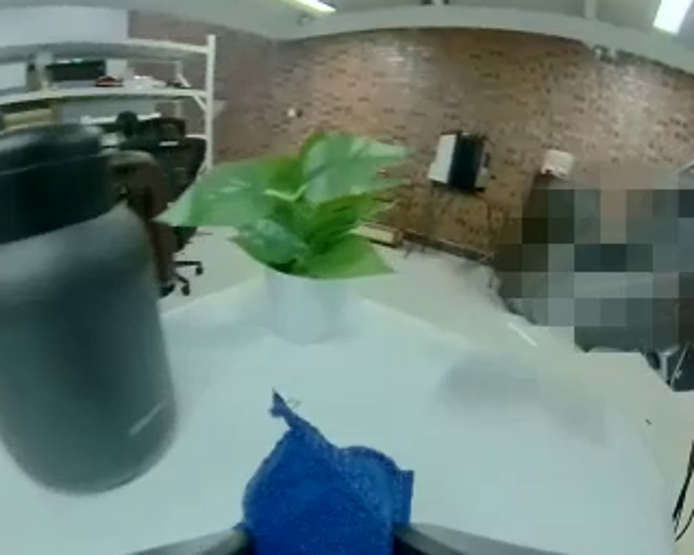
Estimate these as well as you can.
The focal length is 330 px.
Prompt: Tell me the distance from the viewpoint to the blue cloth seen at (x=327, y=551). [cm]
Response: Around 6.5 centimeters

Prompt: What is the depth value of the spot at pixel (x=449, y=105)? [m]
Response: Around 3.621 meters

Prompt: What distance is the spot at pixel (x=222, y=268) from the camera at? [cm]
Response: Around 256.4 centimeters

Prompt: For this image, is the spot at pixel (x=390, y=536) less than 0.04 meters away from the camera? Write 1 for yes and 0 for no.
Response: 0

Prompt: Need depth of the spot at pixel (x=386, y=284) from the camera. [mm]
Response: Around 2778 millimeters

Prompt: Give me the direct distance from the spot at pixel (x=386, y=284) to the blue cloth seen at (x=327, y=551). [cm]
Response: Around 273.4 centimeters

